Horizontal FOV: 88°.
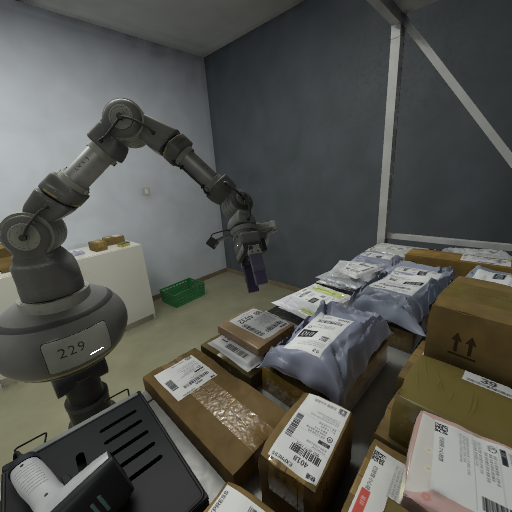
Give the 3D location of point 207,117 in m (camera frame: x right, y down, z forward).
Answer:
(-0.602, -1.719, 3.302)

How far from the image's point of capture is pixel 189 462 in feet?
1.365

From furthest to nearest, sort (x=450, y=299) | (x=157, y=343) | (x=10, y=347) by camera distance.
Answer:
(x=157, y=343), (x=10, y=347), (x=450, y=299)

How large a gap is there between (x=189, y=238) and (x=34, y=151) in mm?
1672

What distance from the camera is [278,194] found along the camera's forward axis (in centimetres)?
292.7

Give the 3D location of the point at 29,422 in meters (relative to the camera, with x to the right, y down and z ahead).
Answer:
(-1.389, 1.021, 1.632)

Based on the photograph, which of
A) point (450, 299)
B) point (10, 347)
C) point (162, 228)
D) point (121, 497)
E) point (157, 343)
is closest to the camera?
point (121, 497)

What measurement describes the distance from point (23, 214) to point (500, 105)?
94.31 inches

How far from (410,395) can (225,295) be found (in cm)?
288.4

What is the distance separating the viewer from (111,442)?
0.435 metres

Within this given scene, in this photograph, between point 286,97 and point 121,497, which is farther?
point 286,97

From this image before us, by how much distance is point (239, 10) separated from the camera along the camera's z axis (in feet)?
7.508

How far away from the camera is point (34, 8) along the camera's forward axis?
2.049 metres

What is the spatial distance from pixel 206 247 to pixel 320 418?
3340mm

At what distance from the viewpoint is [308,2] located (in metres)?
2.196

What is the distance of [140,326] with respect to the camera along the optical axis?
261.8 centimetres

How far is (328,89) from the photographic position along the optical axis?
89.38 inches

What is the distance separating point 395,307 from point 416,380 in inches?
10.89

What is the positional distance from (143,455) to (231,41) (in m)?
3.523

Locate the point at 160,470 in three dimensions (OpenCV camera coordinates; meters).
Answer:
(-0.139, 0.313, 0.388)

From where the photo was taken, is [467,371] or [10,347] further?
[10,347]

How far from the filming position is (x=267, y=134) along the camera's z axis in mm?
2817
